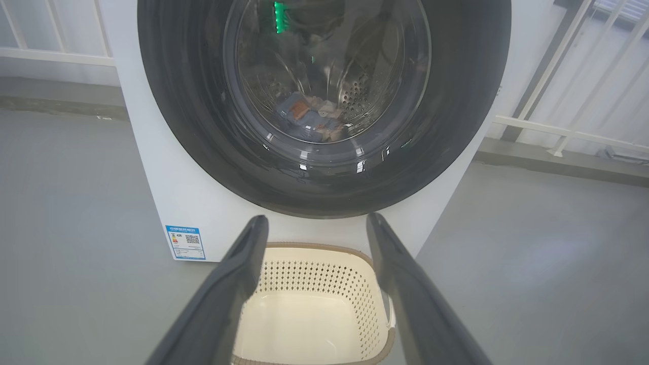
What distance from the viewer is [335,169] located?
425mm

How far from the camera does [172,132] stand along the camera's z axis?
1.240 feet

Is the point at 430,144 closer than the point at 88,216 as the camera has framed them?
Yes

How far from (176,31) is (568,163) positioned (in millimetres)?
1794

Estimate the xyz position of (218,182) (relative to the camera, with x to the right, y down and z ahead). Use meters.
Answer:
(-0.185, 0.012, 0.437)

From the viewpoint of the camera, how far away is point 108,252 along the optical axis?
0.565 m

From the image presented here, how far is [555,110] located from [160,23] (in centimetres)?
171.2

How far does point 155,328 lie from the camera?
1.492 feet

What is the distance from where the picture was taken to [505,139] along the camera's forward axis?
140.5cm

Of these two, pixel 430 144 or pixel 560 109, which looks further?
pixel 560 109

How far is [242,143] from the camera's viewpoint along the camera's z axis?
377mm

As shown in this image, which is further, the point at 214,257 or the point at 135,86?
the point at 214,257

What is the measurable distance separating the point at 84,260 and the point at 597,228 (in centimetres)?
165.1

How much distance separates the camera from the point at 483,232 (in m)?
0.813

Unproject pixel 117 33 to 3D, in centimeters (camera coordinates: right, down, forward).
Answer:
(-26.7, -18.4, 30.7)

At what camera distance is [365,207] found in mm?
432

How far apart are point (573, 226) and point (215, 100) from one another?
1.266 meters

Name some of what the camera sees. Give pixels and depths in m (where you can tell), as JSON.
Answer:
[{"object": "clothes", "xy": [309, 116]}, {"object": "basket", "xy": [314, 304], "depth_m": 0.549}]
